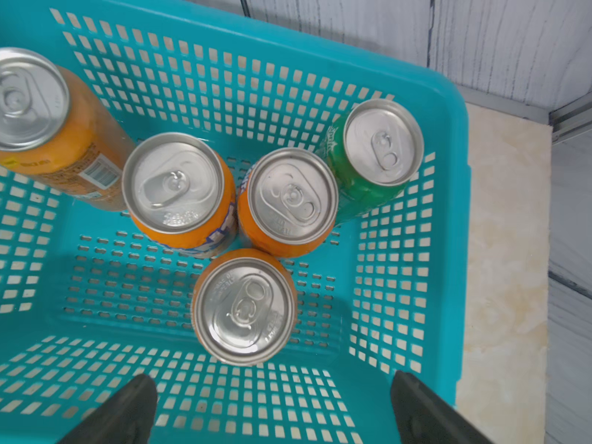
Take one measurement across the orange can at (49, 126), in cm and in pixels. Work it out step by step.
Real span ~ 6.1 cm
Edges: (24, 174), (77, 76)
Span in pixels = sqrt((77 - 24)**2 + (174 - 76)**2) = 111 px
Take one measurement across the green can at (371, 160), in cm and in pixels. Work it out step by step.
Real span ~ 6.1 cm
Edges: (349, 112), (389, 200)
Span in pixels = sqrt((389 - 349)**2 + (200 - 112)**2) = 97 px
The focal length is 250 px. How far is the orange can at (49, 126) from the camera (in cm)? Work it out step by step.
Distance = focal length * real span / span in pixels = 250 * 6.1 / 111 = 13.7 cm
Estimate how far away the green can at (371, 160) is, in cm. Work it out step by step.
Distance = focal length * real span / span in pixels = 250 * 6.1 / 97 = 15.7 cm
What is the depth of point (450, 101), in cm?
18.4
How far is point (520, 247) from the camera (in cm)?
30.4
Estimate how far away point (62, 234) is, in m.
0.229
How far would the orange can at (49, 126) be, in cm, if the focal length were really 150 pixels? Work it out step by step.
Distance = focal length * real span / span in pixels = 150 * 6.1 / 111 = 8.2 cm
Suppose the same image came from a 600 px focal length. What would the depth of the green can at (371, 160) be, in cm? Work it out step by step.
Distance = focal length * real span / span in pixels = 600 * 6.1 / 97 = 37.7 cm
